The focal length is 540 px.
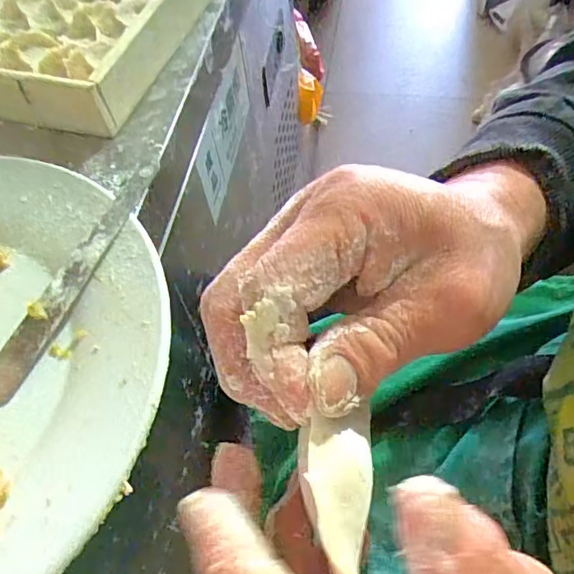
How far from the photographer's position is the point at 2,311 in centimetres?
30.9

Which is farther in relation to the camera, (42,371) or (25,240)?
(25,240)

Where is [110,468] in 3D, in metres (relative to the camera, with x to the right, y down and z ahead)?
(-0.075, 0.077, 0.233)

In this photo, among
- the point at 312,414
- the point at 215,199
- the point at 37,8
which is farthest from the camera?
the point at 215,199

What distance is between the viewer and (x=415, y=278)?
0.567 ft

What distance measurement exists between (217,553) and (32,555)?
117 millimetres

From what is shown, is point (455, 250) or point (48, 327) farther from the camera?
point (48, 327)

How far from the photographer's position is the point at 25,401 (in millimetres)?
272

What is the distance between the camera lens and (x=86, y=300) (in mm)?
293

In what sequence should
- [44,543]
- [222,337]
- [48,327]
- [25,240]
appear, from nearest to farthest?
[222,337], [44,543], [48,327], [25,240]

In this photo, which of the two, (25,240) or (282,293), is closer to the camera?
(282,293)

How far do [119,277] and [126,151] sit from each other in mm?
129

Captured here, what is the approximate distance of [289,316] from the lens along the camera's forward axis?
16.3 cm

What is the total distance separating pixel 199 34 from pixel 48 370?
1.028 feet

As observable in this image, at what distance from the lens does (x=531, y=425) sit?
30.7cm

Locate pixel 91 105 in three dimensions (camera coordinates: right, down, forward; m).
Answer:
(-0.130, -0.122, 0.367)

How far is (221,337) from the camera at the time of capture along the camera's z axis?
0.597 ft

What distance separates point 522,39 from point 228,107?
160.9 centimetres

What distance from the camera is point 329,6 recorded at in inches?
75.85

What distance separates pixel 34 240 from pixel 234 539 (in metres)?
0.24

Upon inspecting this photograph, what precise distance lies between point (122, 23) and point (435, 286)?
1.185 feet

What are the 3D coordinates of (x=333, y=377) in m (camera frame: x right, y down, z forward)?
(0.014, 0.027, 0.160)

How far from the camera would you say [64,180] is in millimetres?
334
